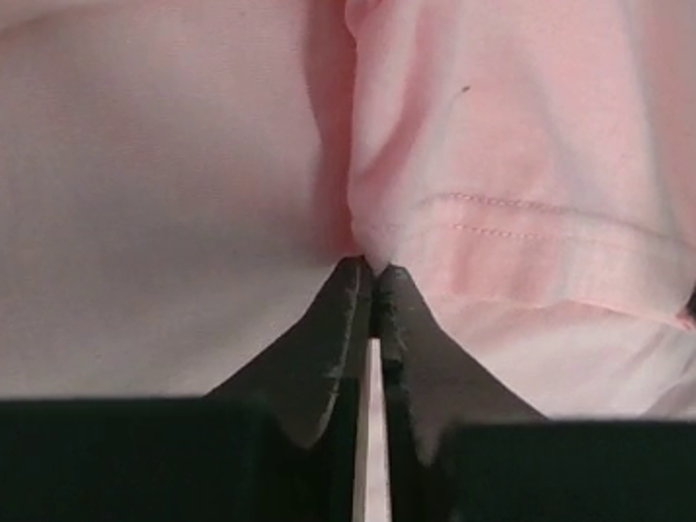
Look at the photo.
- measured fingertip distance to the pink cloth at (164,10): 65 mm.
